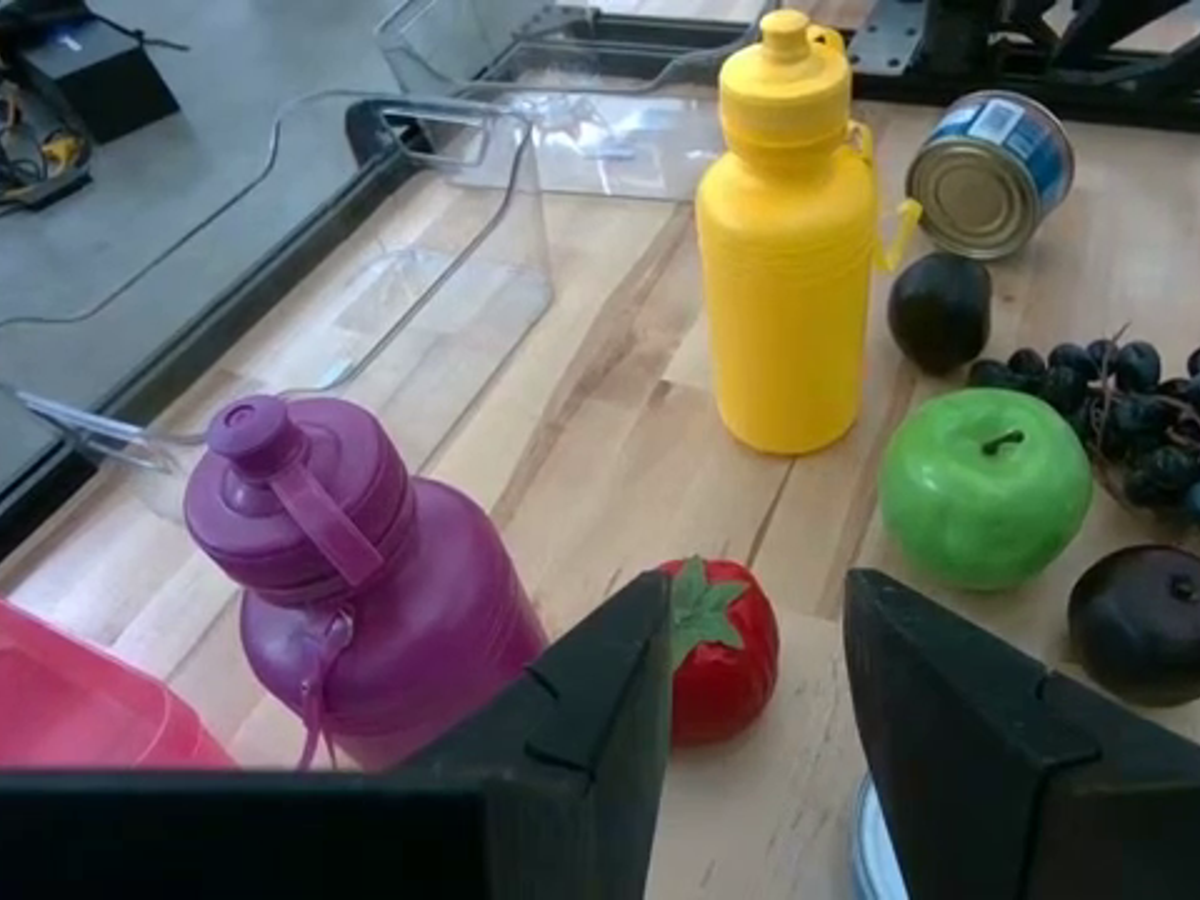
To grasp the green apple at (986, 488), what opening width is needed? 3.1 inches
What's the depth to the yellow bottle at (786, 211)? 11.9 inches
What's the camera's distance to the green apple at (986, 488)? 11.7 inches
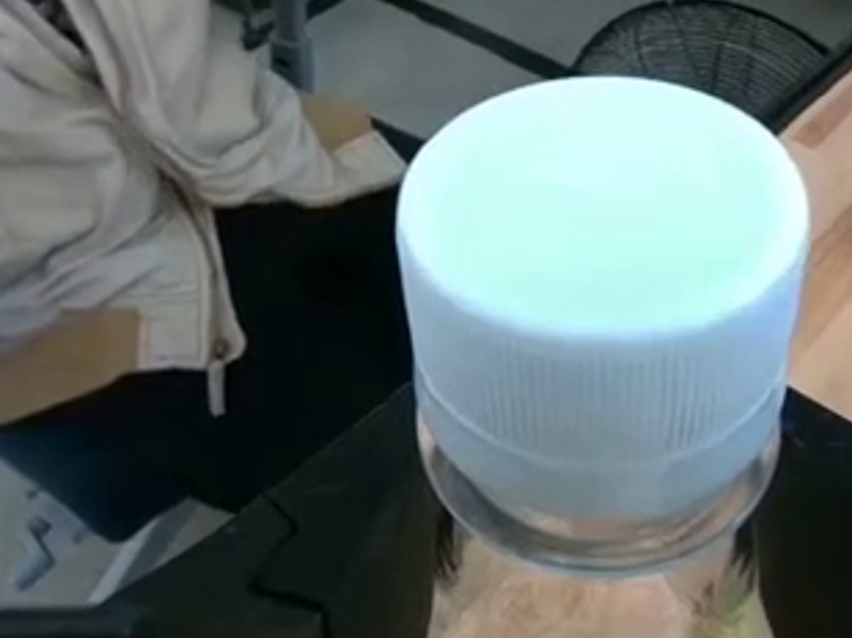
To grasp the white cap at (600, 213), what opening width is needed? 1.1 inches
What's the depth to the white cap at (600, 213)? 2.5 inches
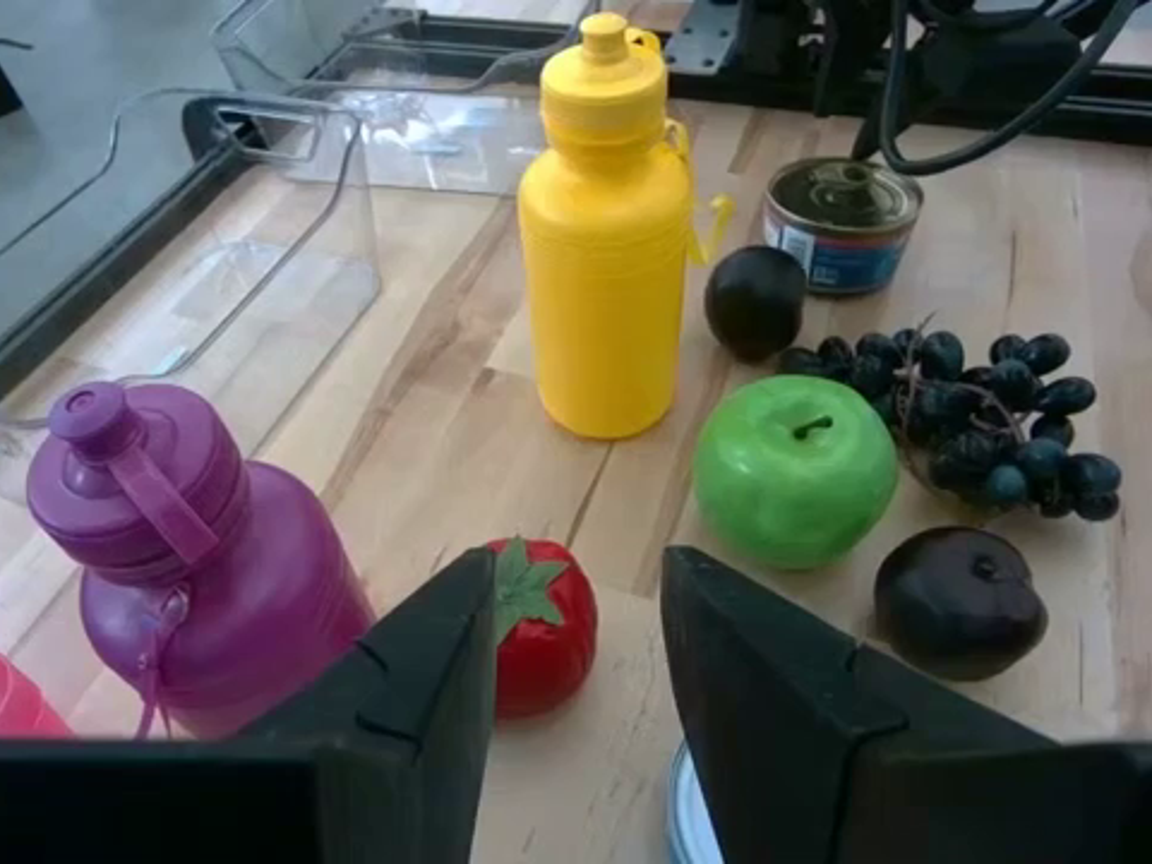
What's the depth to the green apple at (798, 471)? 11.7 inches
